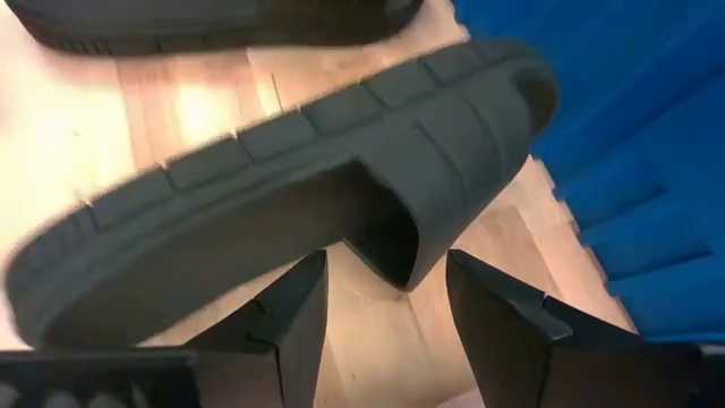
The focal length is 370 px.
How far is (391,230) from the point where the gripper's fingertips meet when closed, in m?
0.079

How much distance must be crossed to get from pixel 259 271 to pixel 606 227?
195 millimetres

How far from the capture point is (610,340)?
0.060 meters

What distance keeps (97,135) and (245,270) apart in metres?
0.110

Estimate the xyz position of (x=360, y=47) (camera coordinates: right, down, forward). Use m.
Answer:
(0.000, -0.106, 0.254)

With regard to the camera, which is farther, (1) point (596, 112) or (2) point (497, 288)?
(1) point (596, 112)

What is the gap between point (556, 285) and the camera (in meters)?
0.210

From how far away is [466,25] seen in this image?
28.5 centimetres

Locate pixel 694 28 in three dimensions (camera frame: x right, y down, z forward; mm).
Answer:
(137, -71, 151)

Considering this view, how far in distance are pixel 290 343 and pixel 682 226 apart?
20.2 centimetres

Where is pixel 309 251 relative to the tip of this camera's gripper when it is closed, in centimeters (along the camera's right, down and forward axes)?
(-3.5, 0.5, 7.0)

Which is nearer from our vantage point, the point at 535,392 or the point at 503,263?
the point at 535,392

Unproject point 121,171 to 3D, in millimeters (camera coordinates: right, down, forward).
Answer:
(-120, -15, 184)

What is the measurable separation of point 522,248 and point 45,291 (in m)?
0.216

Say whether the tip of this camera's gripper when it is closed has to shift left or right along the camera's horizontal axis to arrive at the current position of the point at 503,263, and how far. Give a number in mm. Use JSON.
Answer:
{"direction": "right", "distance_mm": 70}

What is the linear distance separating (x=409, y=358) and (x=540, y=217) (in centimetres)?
12.0

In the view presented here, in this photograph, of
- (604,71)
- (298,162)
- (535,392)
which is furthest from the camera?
(604,71)

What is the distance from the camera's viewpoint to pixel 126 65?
0.688 feet

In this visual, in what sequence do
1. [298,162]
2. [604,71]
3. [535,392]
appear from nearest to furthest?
[535,392] → [298,162] → [604,71]

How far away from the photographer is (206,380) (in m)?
0.035

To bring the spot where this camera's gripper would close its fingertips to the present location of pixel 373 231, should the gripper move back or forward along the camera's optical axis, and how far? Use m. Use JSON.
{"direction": "forward", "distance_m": 0.080}

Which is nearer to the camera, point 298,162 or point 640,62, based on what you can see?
point 298,162

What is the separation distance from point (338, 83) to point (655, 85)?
168 millimetres

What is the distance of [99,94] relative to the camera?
19.8cm

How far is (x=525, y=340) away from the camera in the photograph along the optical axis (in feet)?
0.222

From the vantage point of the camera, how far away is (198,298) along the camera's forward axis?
156 mm

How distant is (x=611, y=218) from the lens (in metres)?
0.212
